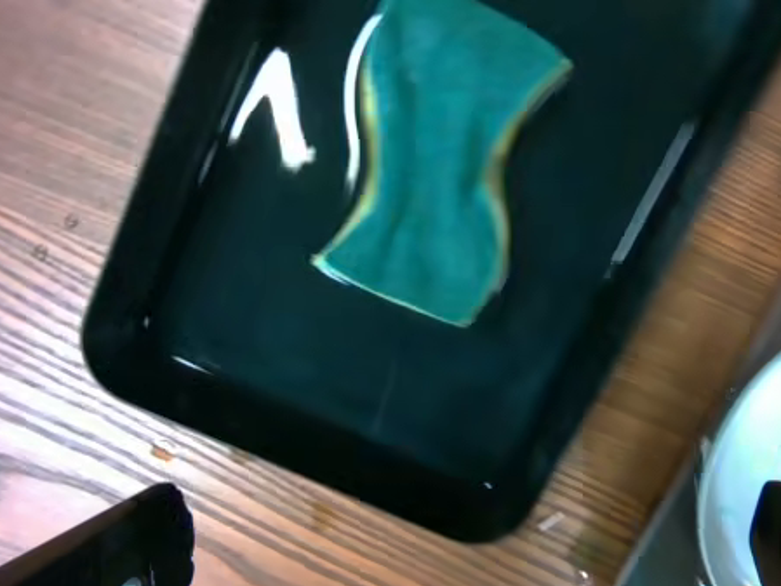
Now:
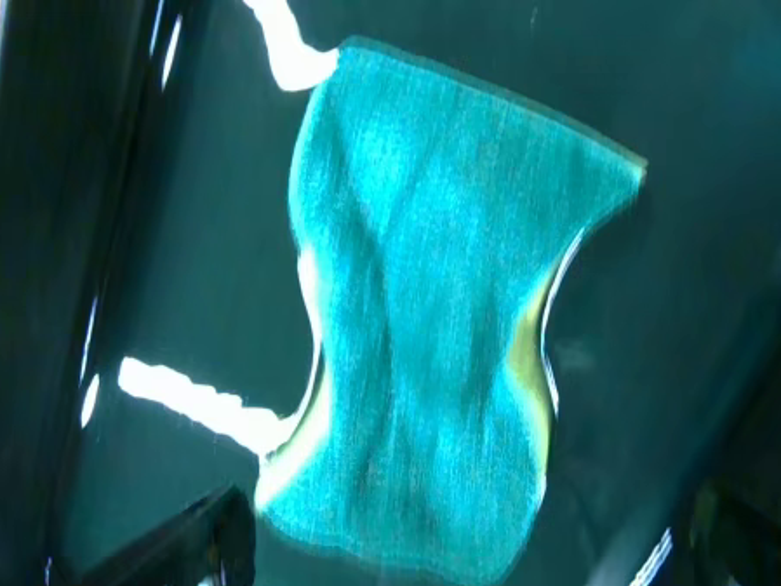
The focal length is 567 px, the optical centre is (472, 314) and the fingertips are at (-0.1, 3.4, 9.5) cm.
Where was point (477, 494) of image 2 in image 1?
[461, 255]
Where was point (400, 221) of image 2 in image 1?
[429, 74]
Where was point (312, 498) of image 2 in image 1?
[358, 246]
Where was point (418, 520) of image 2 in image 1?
[420, 272]
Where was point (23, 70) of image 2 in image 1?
out of view
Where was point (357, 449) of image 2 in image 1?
[388, 221]
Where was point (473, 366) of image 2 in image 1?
[465, 167]
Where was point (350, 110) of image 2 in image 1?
[407, 9]
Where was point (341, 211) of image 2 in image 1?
[395, 67]
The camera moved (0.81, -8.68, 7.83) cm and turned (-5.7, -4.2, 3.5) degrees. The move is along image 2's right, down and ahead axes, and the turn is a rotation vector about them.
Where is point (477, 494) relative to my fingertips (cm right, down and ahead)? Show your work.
Same point in image 1: (461, 255)
Lens distortion: small
With the camera's turn undone = (461, 255) rotated by (5.7, 4.2, -3.5) degrees = (497, 197)
Disparity in y = 197 - 494 = -297 px
Pixels from centre = 197 - 314 = -117 px
Depth = (focal length * move down - pixels from centre * move ahead) / disparity = (567 * (-8.68) - (-117) * 7.83) / (-297) = (-4921.56 - (-916.11)) / (-297) = -4005.45 / (-297) = 13.5 cm
Right of the camera = (x - centre x) * depth / focal length = (477 - 472) * 13.5 / 567 = 0.1 cm
Down from the camera = (y - centre y) * depth / focal length = (494 - 314) * 13.5 / 567 = 4.3 cm
Offset = (right, down, depth) - fingertips = (0.1, 4.3, 13.5) - (-0.1, 3.4, 9.5) = (0.2, 0.9, 4.0) cm
Would the fingertips close on that exact spot? no
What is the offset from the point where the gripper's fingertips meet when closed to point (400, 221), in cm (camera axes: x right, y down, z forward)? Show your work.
Same point in image 1: (429, 74)
Lens distortion: small
With the camera's turn undone = (429, 74) rotated by (5.7, 4.2, -3.5) degrees = (453, 7)
Disparity in y = 7 - 221 = -214 px
Pixels from centre = 7 - 314 = -307 px
Depth = (focal length * move down - pixels from centre * move ahead) / disparity = (567 * (-8.68) - (-307) * 7.83) / (-214) = (-4921.56 - (-2403.81)) / (-214) = -2517.75 / (-214) = 11.8 cm
Right of the camera = (x - centre x) * depth / focal length = (400 - 472) * 11.8 / 567 = -1.5 cm
Down from the camera = (y - centre y) * depth / focal length = (221 - 314) * 11.8 / 567 = -1.9 cm
Offset = (right, down, depth) - fingertips = (-1.5, -1.9, 11.8) - (-0.1, 3.4, 9.5) = (-1.4, -5.3, 2.3) cm
Would the fingertips close on that exact spot? no
